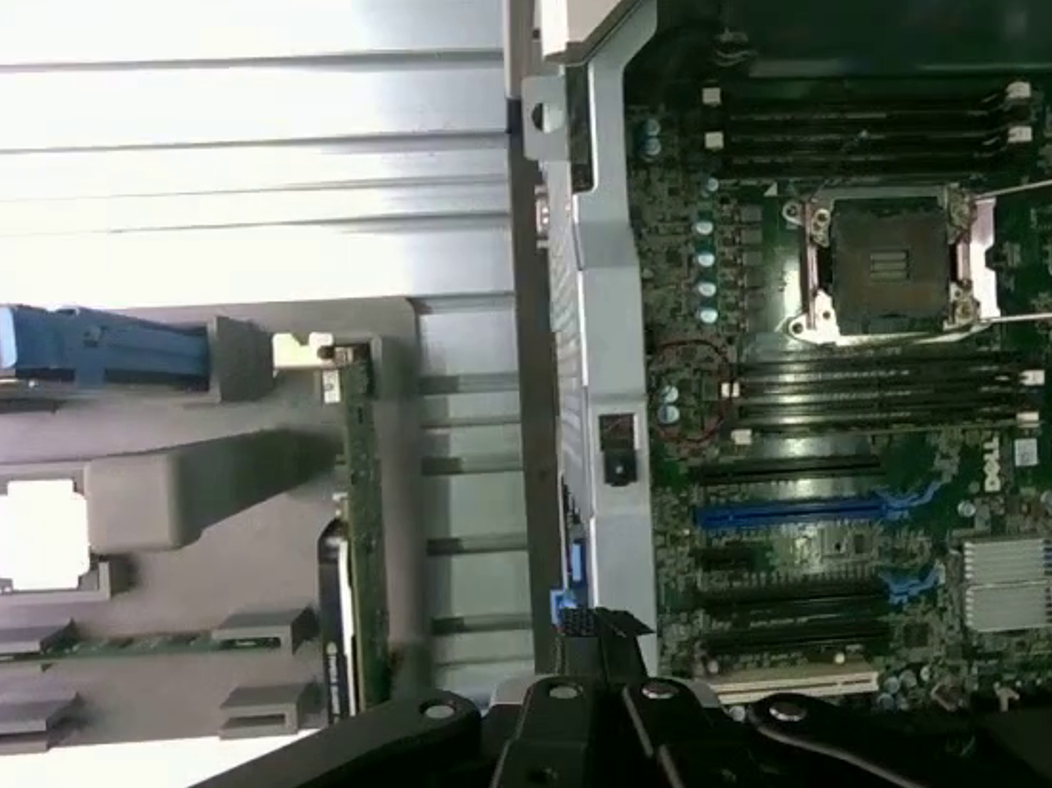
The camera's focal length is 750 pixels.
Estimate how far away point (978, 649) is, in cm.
36.9
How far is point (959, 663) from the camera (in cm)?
36.9
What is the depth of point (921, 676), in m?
0.368
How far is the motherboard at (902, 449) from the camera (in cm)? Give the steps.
Real span ≈ 30.2 cm
Edges: (902, 81), (902, 708)
Apparent span = 708 − 81 = 627 px
Depth = focal length × real span / apparent span = 750 × 30.2 / 627 = 36.1 cm
